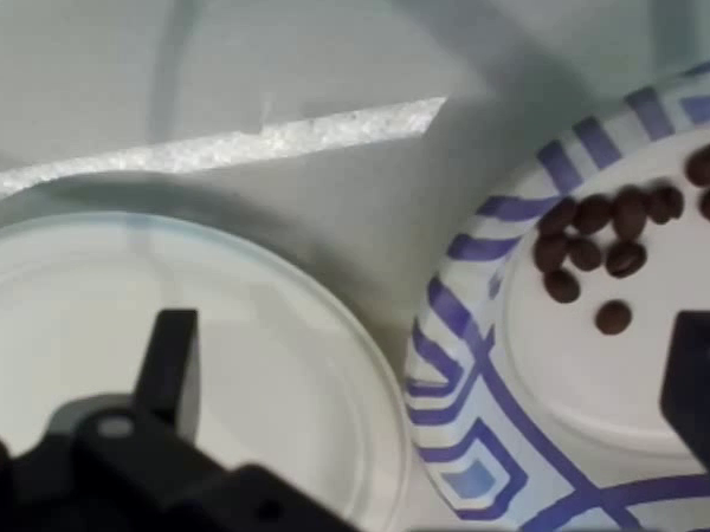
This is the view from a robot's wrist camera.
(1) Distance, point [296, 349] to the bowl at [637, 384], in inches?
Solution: Looks like 3.6 in.
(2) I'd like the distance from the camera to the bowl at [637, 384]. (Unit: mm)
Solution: That's 241 mm.
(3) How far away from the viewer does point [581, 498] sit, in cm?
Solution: Approximately 23.9 cm.
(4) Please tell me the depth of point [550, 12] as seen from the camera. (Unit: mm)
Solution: Close to 194 mm.
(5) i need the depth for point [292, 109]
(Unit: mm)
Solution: The depth is 203 mm.
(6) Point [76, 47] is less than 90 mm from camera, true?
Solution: Nope.
